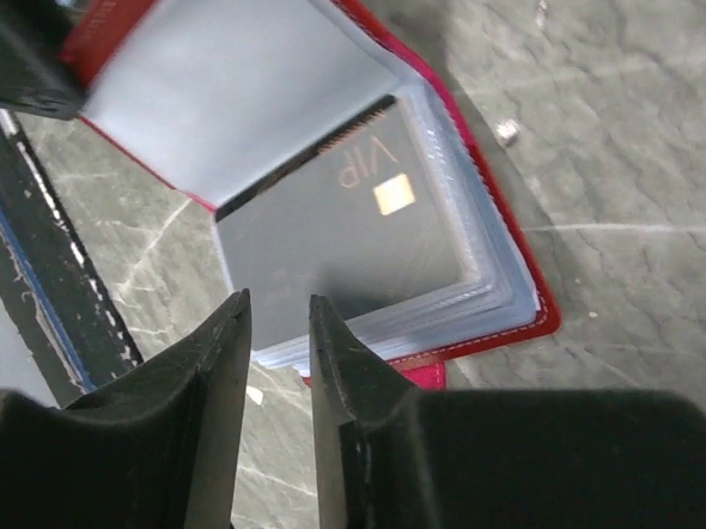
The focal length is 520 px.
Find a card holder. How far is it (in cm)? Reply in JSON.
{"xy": [248, 74], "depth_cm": 15.0}
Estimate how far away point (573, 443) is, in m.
0.031
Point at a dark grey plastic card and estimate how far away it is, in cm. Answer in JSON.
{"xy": [339, 230], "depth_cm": 15.6}
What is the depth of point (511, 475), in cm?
3.0
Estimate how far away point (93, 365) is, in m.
0.320
